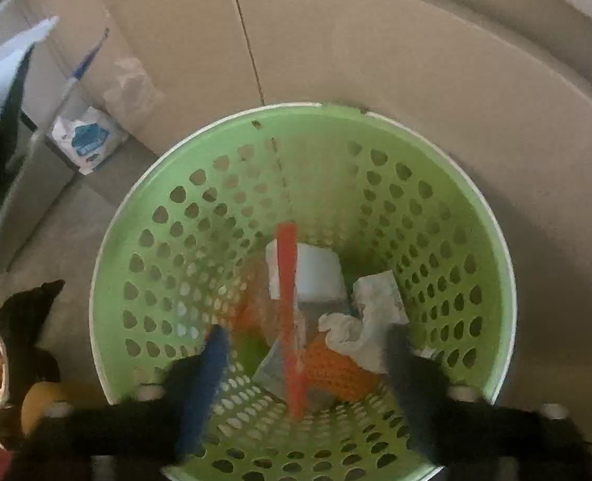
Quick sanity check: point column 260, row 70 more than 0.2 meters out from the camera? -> Yes
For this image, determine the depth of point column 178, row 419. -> It's about 0.072 meters away.
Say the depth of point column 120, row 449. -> Approximately 0.058 meters.
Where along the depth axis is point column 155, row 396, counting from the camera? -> Its depth is about 0.077 meters.
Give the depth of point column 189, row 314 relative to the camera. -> Its depth is about 0.293 meters.
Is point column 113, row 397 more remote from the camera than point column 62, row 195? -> No
